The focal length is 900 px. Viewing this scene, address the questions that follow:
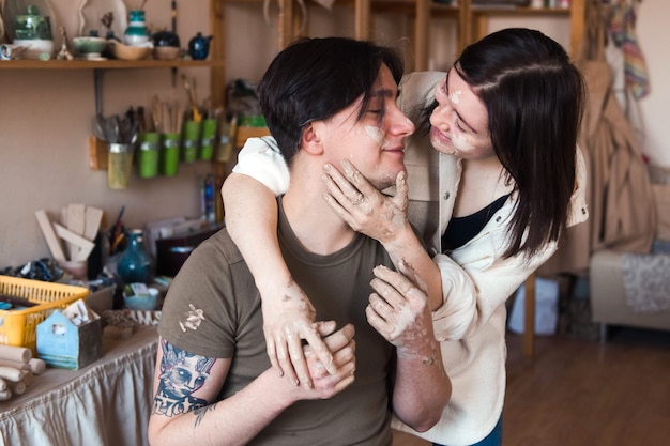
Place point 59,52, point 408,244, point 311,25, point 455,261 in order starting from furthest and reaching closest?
point 311,25, point 59,52, point 455,261, point 408,244

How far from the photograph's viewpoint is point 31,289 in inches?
94.0

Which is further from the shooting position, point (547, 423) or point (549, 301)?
point (549, 301)

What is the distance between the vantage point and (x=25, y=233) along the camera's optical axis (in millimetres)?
2721

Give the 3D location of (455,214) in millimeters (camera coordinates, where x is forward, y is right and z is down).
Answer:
(1916, 257, -18)

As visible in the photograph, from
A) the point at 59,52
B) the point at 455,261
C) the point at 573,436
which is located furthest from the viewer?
the point at 573,436

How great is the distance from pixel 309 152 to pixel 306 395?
0.43 m

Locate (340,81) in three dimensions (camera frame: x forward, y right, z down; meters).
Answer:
(1.51, 0.01, -0.24)

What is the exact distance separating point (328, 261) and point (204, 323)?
252mm

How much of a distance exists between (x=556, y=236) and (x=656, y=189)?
10.5ft

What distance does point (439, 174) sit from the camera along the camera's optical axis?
1.85 m

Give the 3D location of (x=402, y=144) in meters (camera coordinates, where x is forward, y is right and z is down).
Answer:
(1.58, 0.12, -0.14)

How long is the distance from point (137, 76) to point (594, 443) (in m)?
2.17

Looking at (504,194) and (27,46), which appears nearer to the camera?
(504,194)

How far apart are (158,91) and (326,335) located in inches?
82.9

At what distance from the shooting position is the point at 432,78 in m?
1.88

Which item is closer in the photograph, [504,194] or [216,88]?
[504,194]

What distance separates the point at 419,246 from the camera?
5.01 feet

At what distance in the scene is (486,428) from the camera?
1891 mm

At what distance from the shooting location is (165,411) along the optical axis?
59.4 inches

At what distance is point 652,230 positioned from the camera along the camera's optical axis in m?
4.55

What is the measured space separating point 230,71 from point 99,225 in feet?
3.43

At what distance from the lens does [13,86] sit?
262cm
